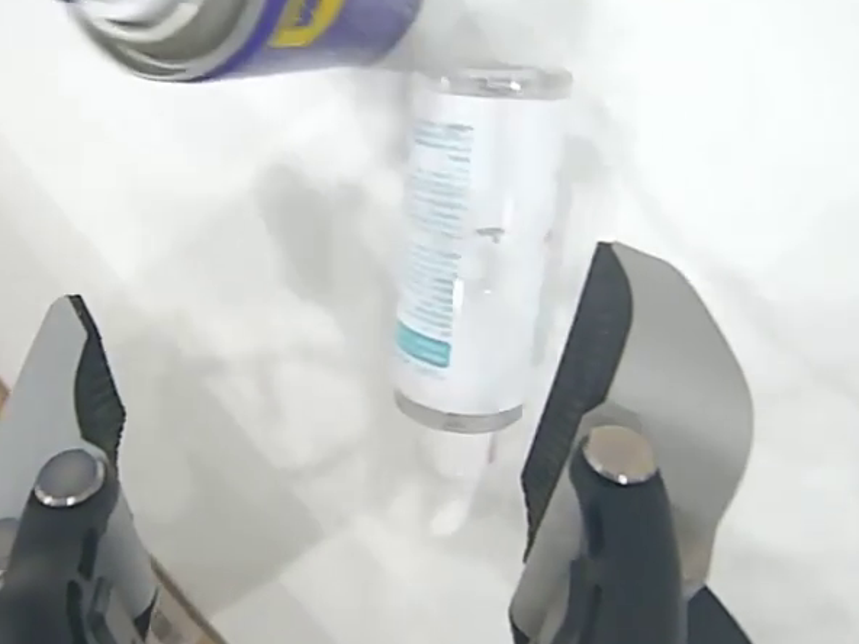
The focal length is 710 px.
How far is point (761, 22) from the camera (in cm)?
16.6
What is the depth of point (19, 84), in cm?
25.0
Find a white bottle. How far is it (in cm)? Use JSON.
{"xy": [482, 180], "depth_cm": 15.9}
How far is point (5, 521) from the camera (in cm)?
9.0
